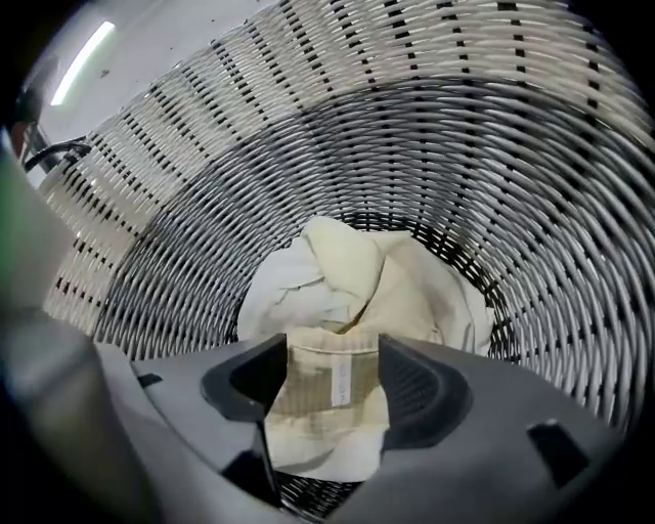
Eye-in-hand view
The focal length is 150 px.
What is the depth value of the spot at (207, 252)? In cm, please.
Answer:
15.9 centimetres
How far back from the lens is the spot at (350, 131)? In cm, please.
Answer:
13.2 centimetres
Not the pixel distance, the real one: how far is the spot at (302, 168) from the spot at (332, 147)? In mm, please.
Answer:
43 millimetres
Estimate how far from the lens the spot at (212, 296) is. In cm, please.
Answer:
17.0 centimetres
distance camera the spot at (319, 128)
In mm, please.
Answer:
137 millimetres
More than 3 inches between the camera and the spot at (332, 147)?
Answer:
yes
